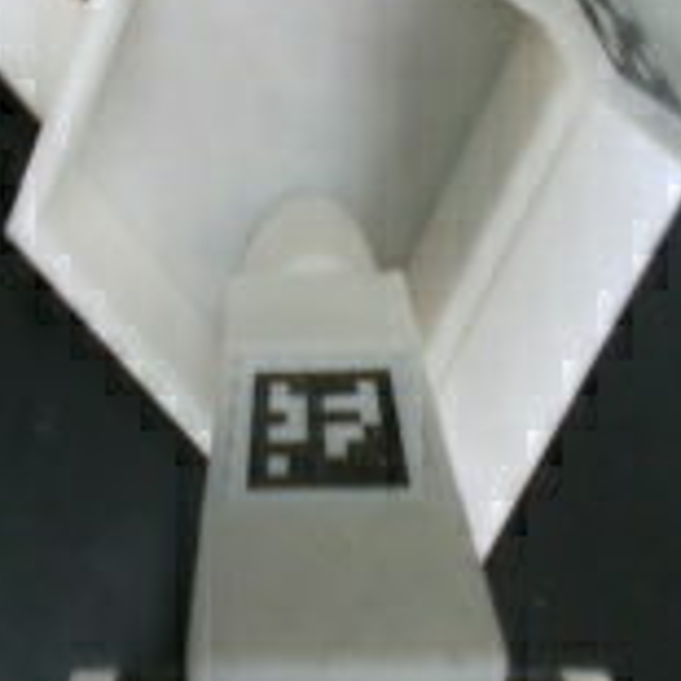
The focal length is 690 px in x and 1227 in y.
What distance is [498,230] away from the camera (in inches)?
4.94

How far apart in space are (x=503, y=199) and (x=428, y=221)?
0.027 meters

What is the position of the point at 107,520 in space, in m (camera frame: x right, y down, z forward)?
(-0.055, 0.024, 0.159)

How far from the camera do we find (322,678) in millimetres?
63

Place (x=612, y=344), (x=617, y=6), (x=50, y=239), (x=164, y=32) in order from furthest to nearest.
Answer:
1. (x=612, y=344)
2. (x=164, y=32)
3. (x=50, y=239)
4. (x=617, y=6)

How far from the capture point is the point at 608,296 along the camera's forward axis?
0.128 meters

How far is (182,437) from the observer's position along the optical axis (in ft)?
0.514

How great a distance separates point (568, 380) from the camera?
0.130 m

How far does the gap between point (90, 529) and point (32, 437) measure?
0.058 ft

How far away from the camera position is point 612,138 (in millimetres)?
122

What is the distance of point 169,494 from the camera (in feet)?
0.522

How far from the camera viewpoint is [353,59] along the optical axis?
142 mm

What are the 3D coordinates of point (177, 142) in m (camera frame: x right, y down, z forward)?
(-0.033, -0.023, 0.141)

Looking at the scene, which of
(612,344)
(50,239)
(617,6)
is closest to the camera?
(617,6)

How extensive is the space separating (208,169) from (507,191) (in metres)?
0.060

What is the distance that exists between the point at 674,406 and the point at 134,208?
0.125 meters

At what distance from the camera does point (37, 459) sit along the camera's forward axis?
154 mm

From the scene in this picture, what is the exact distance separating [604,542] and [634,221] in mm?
64

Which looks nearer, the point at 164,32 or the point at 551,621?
the point at 164,32

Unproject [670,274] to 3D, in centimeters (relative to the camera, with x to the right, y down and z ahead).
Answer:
(7.3, -0.8, 16.1)

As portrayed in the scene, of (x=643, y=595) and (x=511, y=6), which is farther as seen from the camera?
(x=643, y=595)

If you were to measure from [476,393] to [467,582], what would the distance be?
62 millimetres

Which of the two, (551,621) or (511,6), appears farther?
(551,621)
